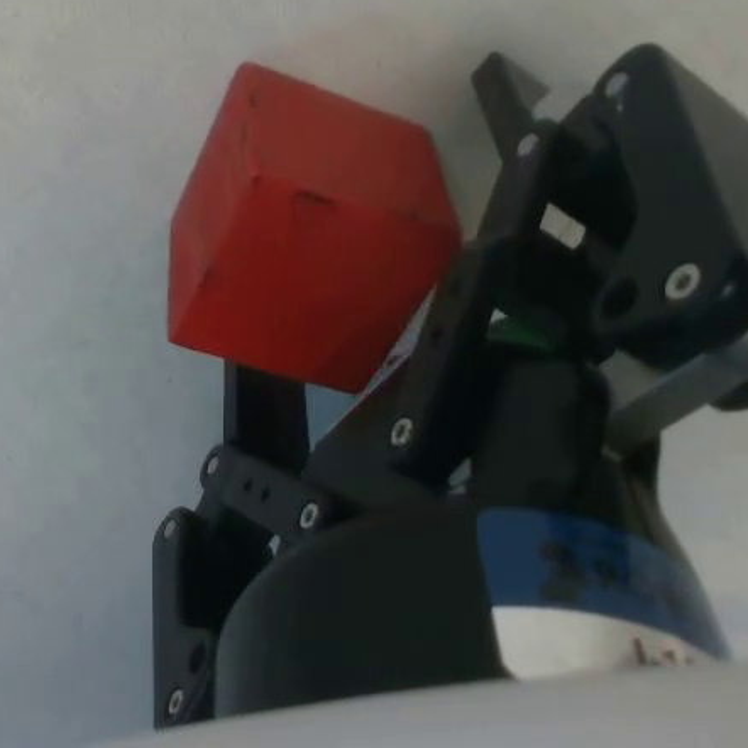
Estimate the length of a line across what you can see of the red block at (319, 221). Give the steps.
True span ≈ 6.6 cm
Edge pixels: (263, 370), (363, 105)
Apparent span = √((363 - 263)² + (370 - 105)²) = 283 px
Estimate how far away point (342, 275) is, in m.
0.217
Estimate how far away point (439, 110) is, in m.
0.247
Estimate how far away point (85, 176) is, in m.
0.255
